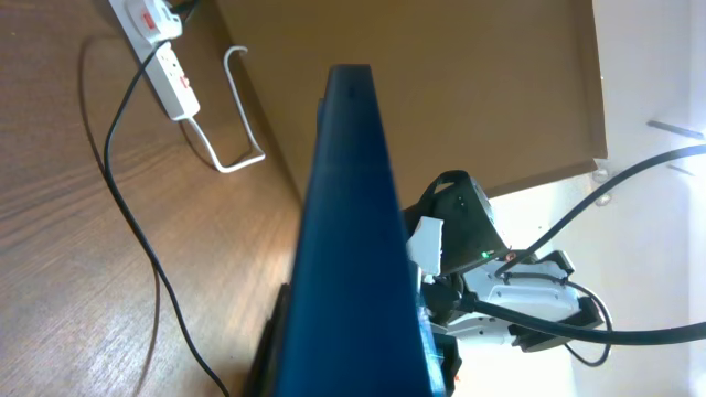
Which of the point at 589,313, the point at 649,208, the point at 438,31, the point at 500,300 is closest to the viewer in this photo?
the point at 500,300

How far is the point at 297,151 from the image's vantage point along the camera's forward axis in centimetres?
96.2

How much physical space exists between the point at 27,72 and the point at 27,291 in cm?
19.1

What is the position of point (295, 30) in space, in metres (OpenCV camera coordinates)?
(-0.140, -0.404, 0.853)

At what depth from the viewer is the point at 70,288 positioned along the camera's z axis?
0.940 feet

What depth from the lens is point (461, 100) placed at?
89.3 cm

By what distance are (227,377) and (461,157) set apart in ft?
2.45

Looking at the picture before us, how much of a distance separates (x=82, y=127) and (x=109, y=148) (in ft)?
0.11

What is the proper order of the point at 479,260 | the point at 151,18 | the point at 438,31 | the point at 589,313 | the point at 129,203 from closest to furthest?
the point at 479,260 < the point at 129,203 < the point at 589,313 < the point at 151,18 < the point at 438,31

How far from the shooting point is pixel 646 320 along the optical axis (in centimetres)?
324.4

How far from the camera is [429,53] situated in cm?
85.7

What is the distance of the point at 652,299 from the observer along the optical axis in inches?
124.73

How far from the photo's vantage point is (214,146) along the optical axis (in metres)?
0.60

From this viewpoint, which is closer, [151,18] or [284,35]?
[151,18]

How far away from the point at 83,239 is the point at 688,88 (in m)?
3.57

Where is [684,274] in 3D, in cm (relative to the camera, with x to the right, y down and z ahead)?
(286.2, 64.8, 306.6)

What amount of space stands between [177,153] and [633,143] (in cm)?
328.9

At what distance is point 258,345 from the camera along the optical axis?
1.764 ft

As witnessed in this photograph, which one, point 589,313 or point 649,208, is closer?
point 589,313

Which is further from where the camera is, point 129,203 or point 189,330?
point 189,330

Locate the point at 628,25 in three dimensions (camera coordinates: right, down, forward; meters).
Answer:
(1.877, -1.185, 2.421)

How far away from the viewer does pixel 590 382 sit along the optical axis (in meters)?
3.27

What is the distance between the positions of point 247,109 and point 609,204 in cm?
312.4
